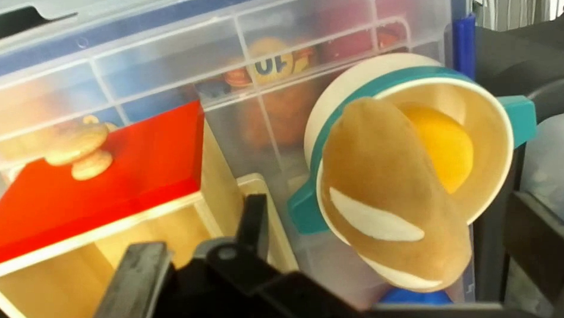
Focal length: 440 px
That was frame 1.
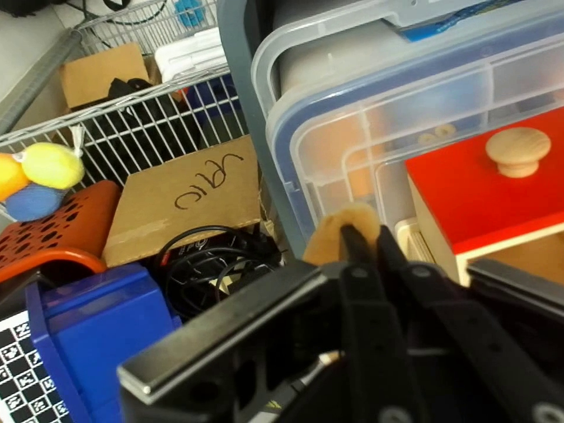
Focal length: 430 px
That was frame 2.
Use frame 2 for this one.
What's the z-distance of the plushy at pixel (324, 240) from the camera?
17.9 cm
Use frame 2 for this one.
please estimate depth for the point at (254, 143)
37.7 cm
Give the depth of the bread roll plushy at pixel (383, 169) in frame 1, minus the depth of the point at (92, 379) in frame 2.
-26.3 cm
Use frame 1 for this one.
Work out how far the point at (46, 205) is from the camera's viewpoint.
22.5 cm
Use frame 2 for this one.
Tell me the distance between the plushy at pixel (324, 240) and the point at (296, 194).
14.6 cm
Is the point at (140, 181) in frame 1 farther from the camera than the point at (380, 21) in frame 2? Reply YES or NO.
NO
